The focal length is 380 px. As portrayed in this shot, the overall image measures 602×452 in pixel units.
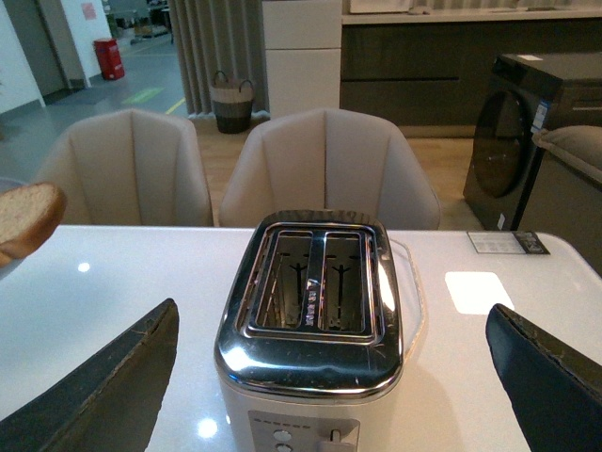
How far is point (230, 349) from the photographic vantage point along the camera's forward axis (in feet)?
0.96

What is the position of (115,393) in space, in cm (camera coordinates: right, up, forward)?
(-3.5, -3.1, 7.1)

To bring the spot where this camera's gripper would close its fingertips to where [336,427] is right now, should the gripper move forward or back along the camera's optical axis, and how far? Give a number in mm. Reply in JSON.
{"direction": "forward", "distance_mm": 186}

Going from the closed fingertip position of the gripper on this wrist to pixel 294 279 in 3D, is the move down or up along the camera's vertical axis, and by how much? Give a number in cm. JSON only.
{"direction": "down", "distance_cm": 3.8}

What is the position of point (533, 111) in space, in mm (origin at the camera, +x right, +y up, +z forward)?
(1030, 526, 1642)

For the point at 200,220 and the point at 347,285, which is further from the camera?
the point at 200,220

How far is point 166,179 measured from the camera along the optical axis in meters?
0.95

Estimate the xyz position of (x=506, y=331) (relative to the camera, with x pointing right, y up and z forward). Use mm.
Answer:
(51, -25, 92)

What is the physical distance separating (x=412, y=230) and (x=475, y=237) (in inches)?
5.76

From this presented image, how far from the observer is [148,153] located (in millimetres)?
956

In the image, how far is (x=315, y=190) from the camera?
3.071 ft

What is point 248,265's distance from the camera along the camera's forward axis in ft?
1.26

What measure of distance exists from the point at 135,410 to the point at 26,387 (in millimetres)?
535

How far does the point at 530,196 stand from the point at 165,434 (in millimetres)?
1783

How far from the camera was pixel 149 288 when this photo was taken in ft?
2.10

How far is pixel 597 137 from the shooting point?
1307mm

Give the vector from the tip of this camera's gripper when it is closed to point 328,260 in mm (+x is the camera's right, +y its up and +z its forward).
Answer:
(25, -13, 343)

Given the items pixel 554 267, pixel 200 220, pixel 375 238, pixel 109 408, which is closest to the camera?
pixel 109 408

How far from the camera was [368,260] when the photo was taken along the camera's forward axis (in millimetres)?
385

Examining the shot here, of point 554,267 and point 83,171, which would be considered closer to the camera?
point 554,267

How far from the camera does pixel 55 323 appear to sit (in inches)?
22.51

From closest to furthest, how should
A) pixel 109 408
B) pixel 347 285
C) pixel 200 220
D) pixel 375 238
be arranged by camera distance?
pixel 109 408
pixel 375 238
pixel 347 285
pixel 200 220

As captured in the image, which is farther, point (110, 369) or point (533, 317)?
point (533, 317)

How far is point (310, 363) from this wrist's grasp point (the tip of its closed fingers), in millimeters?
197

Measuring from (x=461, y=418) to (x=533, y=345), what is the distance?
1.405 ft

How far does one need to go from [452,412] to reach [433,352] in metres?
0.09

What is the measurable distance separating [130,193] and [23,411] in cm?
103.0
